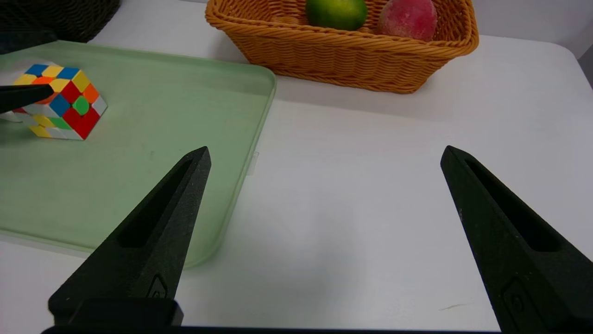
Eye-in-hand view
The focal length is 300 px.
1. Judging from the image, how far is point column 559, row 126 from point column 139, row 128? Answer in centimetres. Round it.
about 49 cm
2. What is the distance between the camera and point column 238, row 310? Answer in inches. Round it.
about 9 in
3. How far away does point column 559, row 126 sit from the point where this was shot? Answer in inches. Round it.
about 14 in
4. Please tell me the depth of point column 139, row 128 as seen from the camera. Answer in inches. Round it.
about 13 in
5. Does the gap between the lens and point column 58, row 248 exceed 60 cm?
no
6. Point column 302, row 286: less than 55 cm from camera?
yes
